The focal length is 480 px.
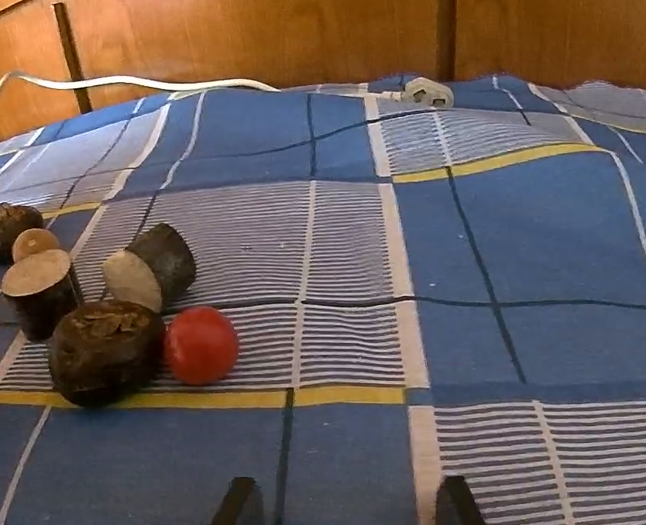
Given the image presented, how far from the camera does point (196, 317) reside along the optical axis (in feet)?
0.499

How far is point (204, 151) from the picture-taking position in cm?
32.7

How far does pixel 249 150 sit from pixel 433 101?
14.2cm

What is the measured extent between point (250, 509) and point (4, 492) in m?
0.096

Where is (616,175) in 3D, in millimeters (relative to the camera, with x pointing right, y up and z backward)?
(155, 55, -220)

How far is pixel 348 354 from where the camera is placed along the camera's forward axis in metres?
0.162

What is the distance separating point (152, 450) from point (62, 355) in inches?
1.86

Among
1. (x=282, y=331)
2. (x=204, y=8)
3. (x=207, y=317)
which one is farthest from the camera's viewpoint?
(x=204, y=8)

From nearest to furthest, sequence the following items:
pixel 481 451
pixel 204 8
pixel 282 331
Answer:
pixel 481 451 < pixel 282 331 < pixel 204 8

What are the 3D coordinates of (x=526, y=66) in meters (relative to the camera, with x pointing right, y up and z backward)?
(0.206, 0.216, -0.442)

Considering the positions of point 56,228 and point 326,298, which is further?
point 56,228

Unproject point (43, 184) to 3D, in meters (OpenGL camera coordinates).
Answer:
(-0.217, 0.071, -0.327)

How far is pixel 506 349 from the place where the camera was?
0.159m

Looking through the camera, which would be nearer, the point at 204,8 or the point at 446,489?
the point at 446,489

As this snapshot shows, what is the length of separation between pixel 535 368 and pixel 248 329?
106 millimetres

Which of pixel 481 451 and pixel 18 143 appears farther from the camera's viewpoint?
pixel 18 143

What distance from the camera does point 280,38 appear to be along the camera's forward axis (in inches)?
17.37

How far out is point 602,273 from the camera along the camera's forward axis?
0.193 metres

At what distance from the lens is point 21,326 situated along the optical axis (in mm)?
183

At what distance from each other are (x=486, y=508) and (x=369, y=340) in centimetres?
7.4

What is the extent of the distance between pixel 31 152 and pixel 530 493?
0.488 m

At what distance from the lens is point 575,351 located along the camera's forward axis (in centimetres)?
15.6

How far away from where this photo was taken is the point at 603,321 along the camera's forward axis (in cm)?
16.7
